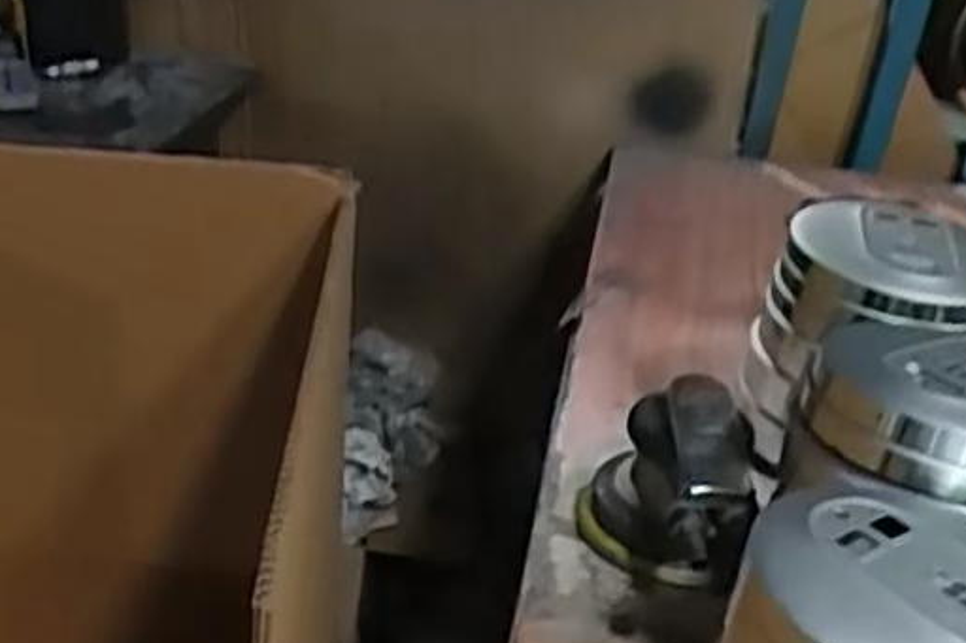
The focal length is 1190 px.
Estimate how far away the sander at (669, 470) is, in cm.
67.4
